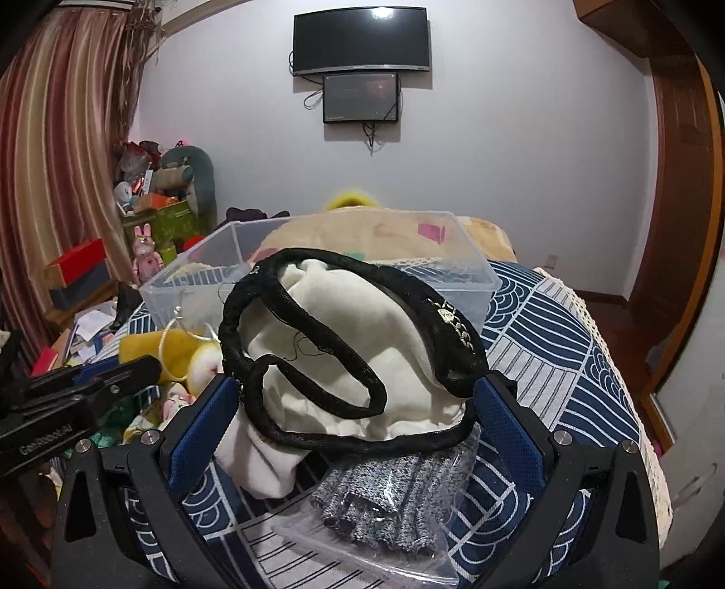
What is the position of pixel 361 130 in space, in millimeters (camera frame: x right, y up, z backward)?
(36, 917, -1314)

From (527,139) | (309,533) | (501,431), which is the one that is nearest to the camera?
(501,431)

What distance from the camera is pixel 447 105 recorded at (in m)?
1.164

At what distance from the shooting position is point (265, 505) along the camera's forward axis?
11.3cm

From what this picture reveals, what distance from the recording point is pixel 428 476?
100 mm

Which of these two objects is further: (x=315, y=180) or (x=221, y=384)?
(x=315, y=180)

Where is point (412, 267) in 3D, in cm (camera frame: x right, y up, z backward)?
(6.8, 3.9, -32.4)

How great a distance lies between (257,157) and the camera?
1.453m

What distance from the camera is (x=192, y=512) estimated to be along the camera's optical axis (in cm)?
10.2

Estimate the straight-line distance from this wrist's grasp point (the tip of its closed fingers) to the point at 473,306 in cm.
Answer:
7.8

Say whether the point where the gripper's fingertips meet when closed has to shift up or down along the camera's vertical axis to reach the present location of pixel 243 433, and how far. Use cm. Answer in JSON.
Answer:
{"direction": "down", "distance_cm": 2.4}

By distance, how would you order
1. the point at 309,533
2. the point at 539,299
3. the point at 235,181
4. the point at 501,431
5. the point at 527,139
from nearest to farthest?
the point at 501,431 → the point at 309,533 → the point at 539,299 → the point at 527,139 → the point at 235,181

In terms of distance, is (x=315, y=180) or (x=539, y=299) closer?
(x=539, y=299)

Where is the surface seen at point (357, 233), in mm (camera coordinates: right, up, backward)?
(3, 74, -299)

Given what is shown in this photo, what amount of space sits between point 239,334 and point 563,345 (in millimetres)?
226

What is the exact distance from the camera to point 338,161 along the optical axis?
4.669ft

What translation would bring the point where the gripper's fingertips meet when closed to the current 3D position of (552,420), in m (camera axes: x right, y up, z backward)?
(0.123, -0.039, -0.003)

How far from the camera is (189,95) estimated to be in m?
1.244

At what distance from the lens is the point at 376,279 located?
129 mm

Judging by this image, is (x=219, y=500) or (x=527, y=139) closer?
(x=219, y=500)

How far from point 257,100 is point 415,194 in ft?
3.607

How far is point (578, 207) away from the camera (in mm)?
1264

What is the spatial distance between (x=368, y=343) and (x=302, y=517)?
96mm

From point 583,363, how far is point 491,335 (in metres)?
0.082

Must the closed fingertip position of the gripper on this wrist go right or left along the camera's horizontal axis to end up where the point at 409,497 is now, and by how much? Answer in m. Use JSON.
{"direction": "right", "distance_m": 0.021}

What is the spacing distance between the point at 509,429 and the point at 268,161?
1.730 m

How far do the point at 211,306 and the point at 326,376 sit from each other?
10.1 cm
